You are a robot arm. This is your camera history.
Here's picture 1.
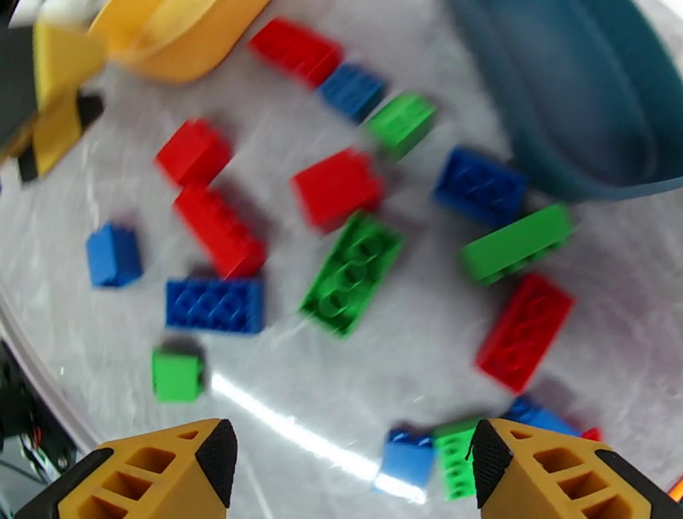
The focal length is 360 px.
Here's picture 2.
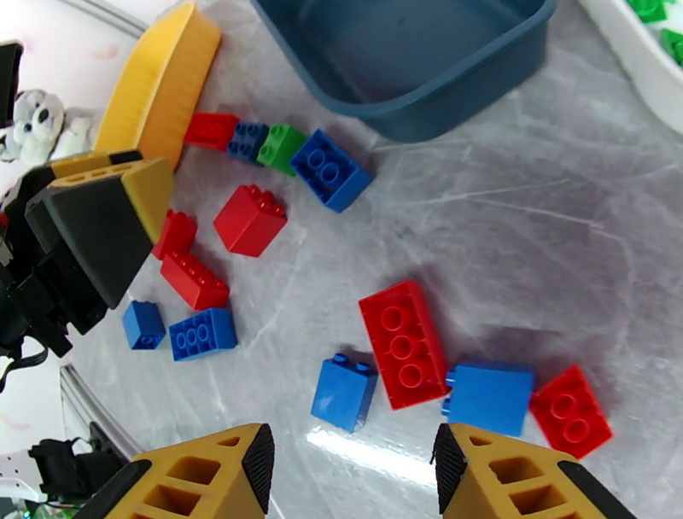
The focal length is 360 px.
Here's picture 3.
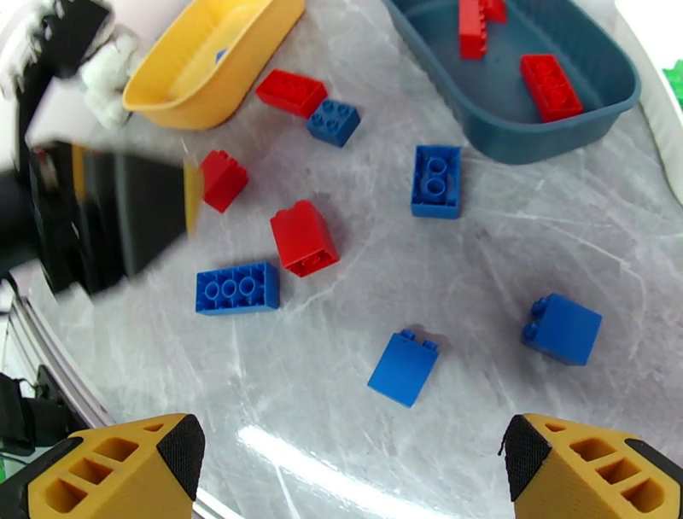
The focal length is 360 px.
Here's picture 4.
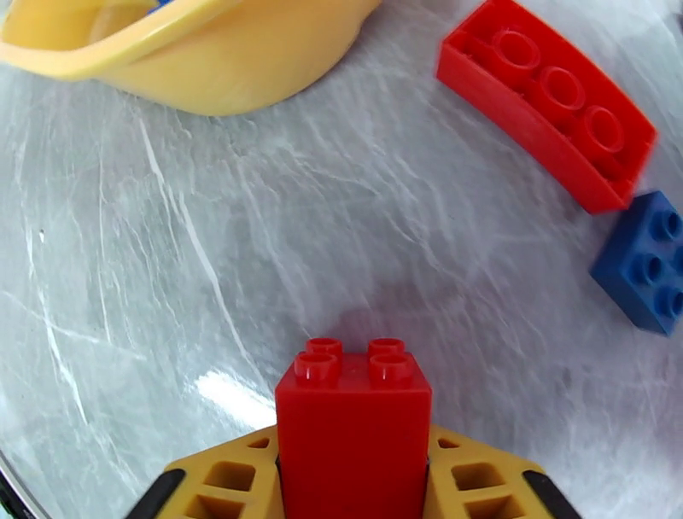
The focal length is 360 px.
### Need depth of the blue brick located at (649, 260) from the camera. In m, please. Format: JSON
{"result_m": 0.072}

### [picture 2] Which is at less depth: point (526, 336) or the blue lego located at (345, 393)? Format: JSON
{"result": "point (526, 336)"}

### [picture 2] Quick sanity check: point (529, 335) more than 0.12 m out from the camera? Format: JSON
{"result": true}

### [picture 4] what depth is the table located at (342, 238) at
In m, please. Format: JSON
{"result_m": 0.103}

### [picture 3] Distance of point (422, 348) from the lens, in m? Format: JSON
{"result_m": 0.214}

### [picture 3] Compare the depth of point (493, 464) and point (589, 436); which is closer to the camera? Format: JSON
{"result": "point (589, 436)"}

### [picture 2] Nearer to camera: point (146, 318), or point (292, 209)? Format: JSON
{"result": "point (292, 209)"}

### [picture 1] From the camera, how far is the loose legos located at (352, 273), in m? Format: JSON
{"result_m": 0.198}

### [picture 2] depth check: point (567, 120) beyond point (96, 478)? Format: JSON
{"result": false}

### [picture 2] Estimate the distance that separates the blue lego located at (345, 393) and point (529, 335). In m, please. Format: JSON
{"result_m": 0.110}

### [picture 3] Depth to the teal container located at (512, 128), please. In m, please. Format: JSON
{"result_m": 0.182}

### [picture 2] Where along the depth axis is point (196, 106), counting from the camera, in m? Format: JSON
{"result_m": 0.349}

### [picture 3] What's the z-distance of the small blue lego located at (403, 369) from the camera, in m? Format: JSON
{"result_m": 0.213}

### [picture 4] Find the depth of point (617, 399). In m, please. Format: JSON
{"result_m": 0.091}

